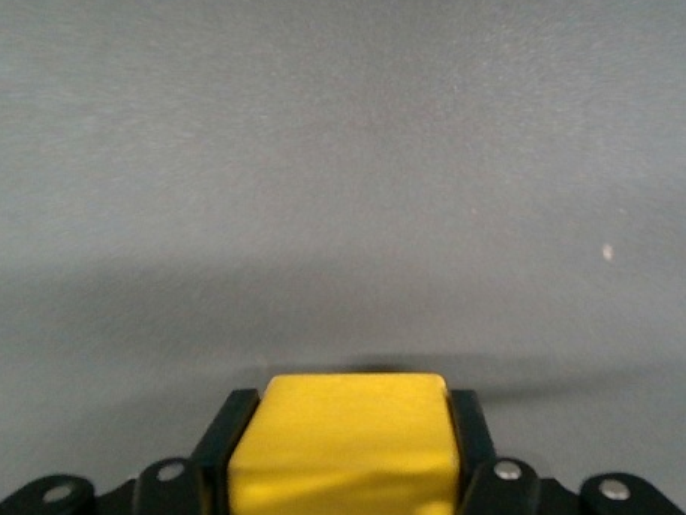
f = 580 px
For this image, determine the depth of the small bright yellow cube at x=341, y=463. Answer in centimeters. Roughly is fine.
13
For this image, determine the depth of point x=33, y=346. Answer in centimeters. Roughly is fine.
20
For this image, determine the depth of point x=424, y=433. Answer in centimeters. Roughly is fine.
14
